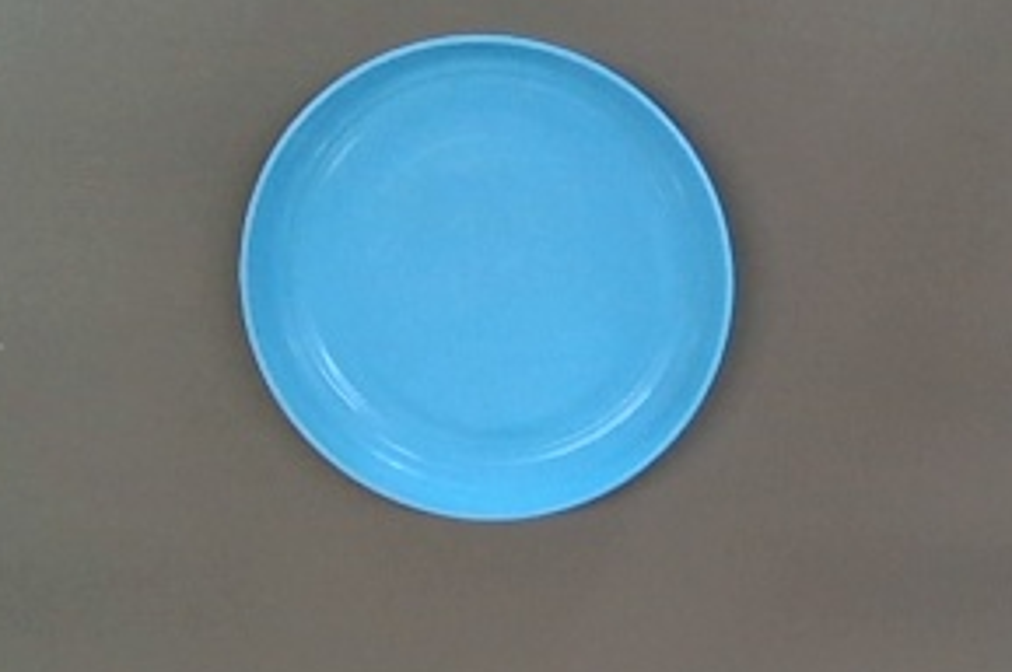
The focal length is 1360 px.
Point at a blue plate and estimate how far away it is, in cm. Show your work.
Location: (488, 253)
Opposite edges: (243, 278), (730, 278)
Apparent size = 730 - 243 = 487 px
Actual size ≈ 20.1 cm
Distance = focal length * actual size / apparent size = 1360 * 20.1 / 487 = 56.1 cm
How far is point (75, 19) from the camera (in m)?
0.547
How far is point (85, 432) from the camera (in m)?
0.590
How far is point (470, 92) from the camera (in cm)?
54.9
